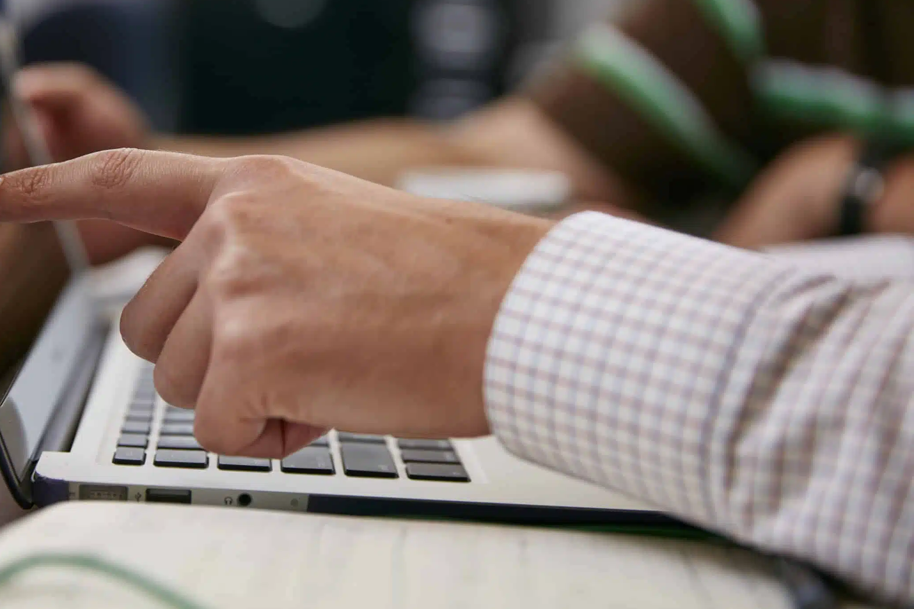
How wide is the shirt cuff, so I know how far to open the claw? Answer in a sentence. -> Edge to edge, the shirt cuff spans 7.5 cm.
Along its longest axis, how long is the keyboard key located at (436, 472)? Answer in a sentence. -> The estimate for the length of the keyboard key located at (436, 472) is 2.0 cm.
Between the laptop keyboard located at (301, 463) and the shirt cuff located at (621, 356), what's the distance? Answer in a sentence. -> distance from the laptop keyboard located at (301, 463) to the shirt cuff located at (621, 356) is roughly 11.1 cm
